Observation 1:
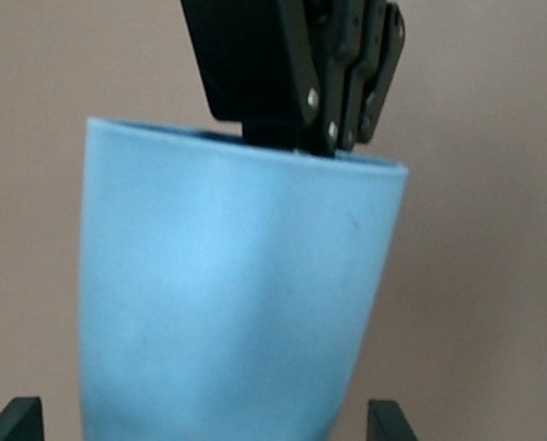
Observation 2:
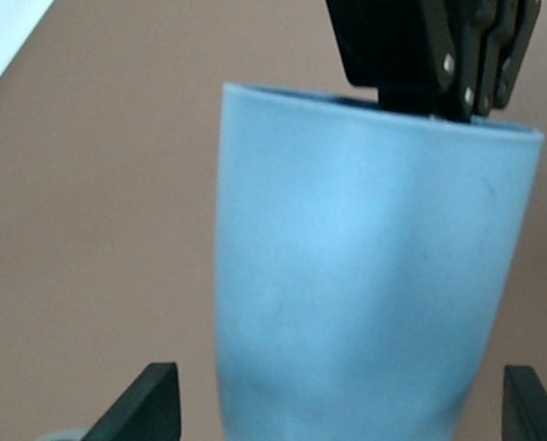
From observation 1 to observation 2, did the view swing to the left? Yes.
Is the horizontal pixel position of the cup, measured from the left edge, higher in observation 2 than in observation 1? Yes.
